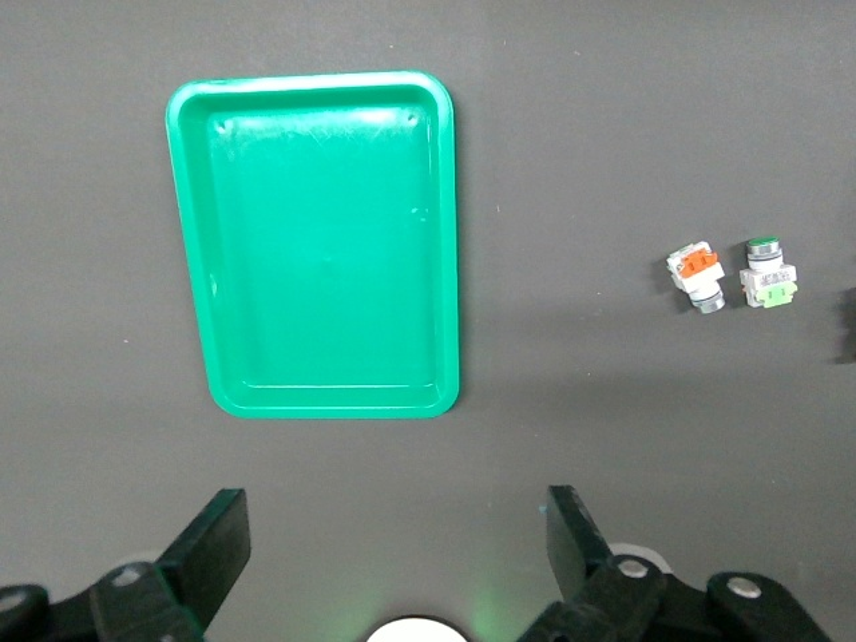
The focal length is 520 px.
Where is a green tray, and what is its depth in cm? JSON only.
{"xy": [316, 179], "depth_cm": 50.4}
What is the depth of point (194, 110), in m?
0.476
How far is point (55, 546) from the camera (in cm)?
65.4
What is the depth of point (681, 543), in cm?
59.6
